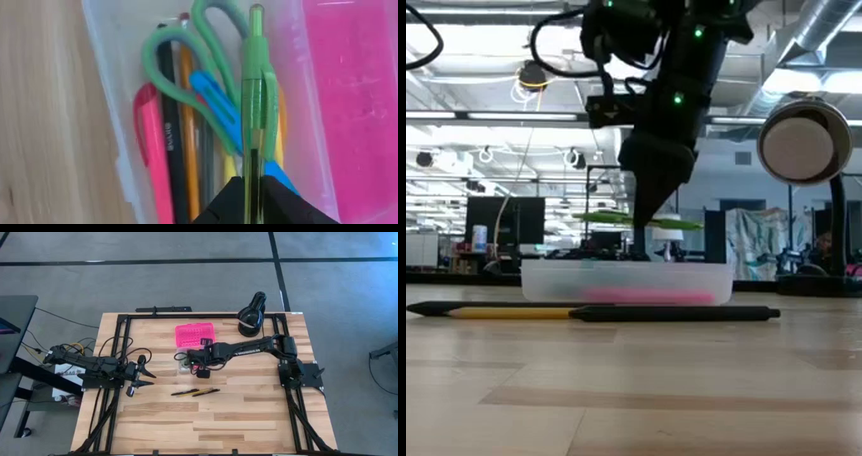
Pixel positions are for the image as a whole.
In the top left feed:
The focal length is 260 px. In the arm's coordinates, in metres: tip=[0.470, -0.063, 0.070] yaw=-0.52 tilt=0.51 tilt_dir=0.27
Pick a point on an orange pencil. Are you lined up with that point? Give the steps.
Orange pencil: at (189, 134)
Where the gripper would land: (204, 170)
Error right in the image ≈ -0.011 m
Error up in the image ≈ 0.024 m
Image right, in the arm's axes = (cos(yaw), sin(yaw)) = (cos(-0.52), sin(-0.52)) = (0.868, -0.497)
Image up, in the arm's axes = (-sin(yaw), cos(yaw)) = (0.497, 0.868)
Move = error right × image right + error up × image up = -0.011 × (0.868, -0.497) + 0.024 × (0.497, 0.868) = (0.002, 0.026) m
Target = tip + move = (0.470, -0.063) + (0.002, 0.026) = (0.472, -0.037) m
Distance to move = √(0.002² + 0.026²) = 0.026 m
Lined up (within 0.02 m)? 0.026 ≥ 0.02, so no
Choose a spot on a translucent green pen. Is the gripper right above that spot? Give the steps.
Translucent green pen: at (253, 118)
Where the gripper would land: (204, 170)
Error right in the image ≈ -0.006 m (measured in the arm's xy plane; from this camera angle, the point appears right of the landing spot)
Error up in the image ≈ 0.028 m
Image right, in the arm's axes = (cos(yaw), sin(yaw)) = (cos(-0.52), sin(-0.52)) = (0.868, -0.497)
Image up, in the arm's axes = (-sin(yaw), cos(yaw)) = (0.497, 0.868)
Move = error right × image right + error up × image up = -0.006 × (0.868, -0.497) + 0.028 × (0.497, 0.868) = (0.009, 0.027) m
Target = tip + move = (0.470, -0.063) + (0.009, 0.027) = (0.479, -0.036) m
Distance to move = √(0.009² + 0.027²) = 0.028 m
Lined up (within 0.02 m)? 0.028 ≥ 0.02, so no
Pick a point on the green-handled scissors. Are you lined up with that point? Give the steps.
Green-handled scissors: at (179, 58)
Where the gripper would land: (204, 170)
Error right in the image ≈ -0.018 m
Error up in the image ≈ 0.072 m
Image right, in the arm's axes = (cos(yaw), sin(yaw)) = (cos(-0.52), sin(-0.52)) = (0.868, -0.497)
Image up, in the arm's axes = (-sin(yaw), cos(yaw)) = (0.497, 0.868)
Move = error right × image right + error up × image up = -0.018 × (0.868, -0.497) + 0.072 × (0.497, 0.868) = (0.020, 0.071) m
Target = tip + move = (0.470, -0.063) + (0.020, 0.071) = (0.490, 0.008) m
Distance to move = √(0.020² + 0.071²) = 0.074 m
Lined up (within 0.02 m)? 0.074 ≥ 0.02, so no
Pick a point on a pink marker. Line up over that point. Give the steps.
Pink marker: at (153, 164)
Where the gripper would land: (204, 170)
Error right in the image ≈ -0.034 m
Error up in the image ≈ 0.005 m
Image right, in the arm's axes = (cos(yaw), sin(yaw)) = (cos(-0.52), sin(-0.52)) = (0.868, -0.497)
Image up, in the arm's axes = (-sin(yaw), cos(yaw)) = (0.497, 0.868)
Move = error right × image right + error up × image up = -0.034 × (0.868, -0.497) + 0.005 × (0.497, 0.868) = (-0.027, 0.021) m
Target = tip + move = (0.470, -0.063) + (-0.027, 0.021) = (0.443, -0.042) m
Distance to move = √((-0.027)² + 0.021²) = 0.034 m
Already lined up (within 0.02 m)? 0.034 ≥ 0.02, so no
